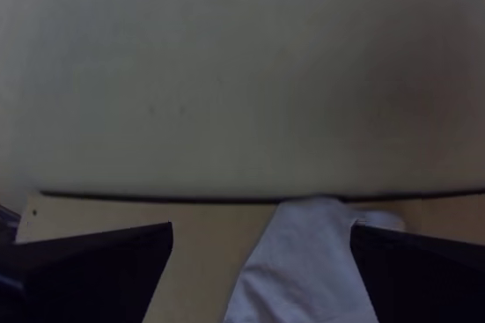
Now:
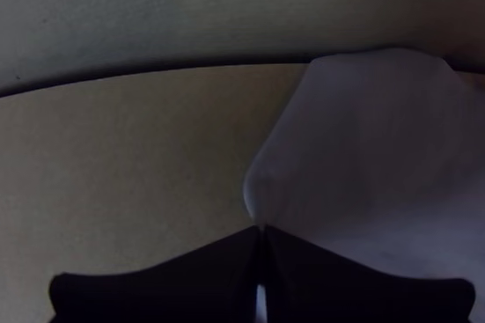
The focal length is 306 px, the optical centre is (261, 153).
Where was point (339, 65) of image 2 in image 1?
[287, 209]
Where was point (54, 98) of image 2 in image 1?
[166, 213]
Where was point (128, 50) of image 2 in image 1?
[197, 195]
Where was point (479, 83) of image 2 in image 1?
[358, 209]
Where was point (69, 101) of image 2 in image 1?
[176, 216]
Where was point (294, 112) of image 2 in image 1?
[268, 227]
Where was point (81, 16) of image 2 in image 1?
[182, 179]
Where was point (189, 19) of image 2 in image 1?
[228, 188]
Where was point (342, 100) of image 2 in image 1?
[287, 223]
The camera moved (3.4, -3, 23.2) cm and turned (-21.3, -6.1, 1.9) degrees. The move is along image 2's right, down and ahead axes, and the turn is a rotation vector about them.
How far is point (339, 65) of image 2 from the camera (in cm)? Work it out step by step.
Match in image 1: (287, 209)
Lens distortion: too large to triangulate
Depth ≈ 14.5 cm
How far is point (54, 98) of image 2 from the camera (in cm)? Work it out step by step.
Match in image 1: (166, 213)
Lens distortion: too large to triangulate
Depth ≈ 13.3 cm
